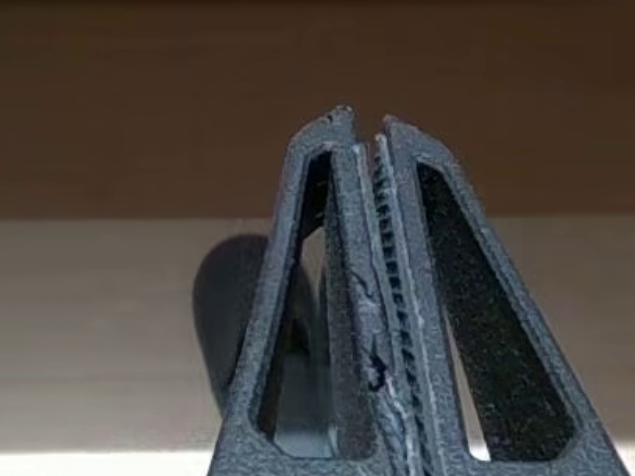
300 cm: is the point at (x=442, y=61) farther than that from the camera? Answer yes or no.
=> No.
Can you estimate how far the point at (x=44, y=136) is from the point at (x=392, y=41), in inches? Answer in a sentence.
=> Taking depth into account, the point at (x=392, y=41) and the point at (x=44, y=136) are 16.9 in apart.
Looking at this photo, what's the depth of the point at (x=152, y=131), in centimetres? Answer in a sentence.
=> Relative to the camera, the point at (x=152, y=131) sits at a depth of 108.3 cm.
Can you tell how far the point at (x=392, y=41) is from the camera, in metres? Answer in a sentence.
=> The distance between the lens and the point at (x=392, y=41) is 1.209 m.
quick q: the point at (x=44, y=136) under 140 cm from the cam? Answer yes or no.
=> Yes.
